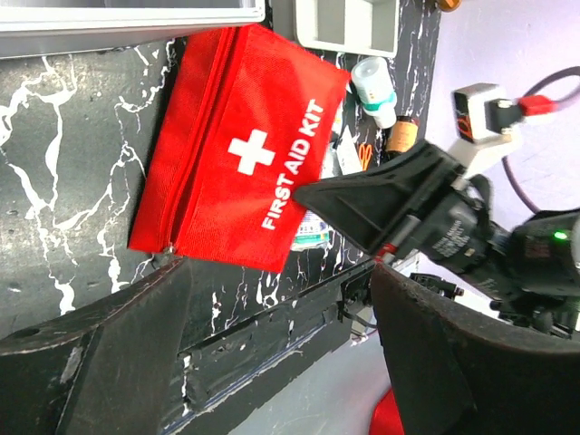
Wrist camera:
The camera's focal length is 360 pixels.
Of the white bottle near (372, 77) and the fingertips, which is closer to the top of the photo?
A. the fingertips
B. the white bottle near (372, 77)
B. the white bottle near (372, 77)

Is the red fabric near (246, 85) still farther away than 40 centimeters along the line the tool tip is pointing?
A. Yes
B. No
B. No

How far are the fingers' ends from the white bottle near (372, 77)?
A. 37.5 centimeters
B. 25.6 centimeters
A. 37.5 centimeters

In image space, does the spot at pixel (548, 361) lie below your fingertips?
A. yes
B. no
A. yes

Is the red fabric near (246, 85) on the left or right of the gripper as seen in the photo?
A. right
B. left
B. left

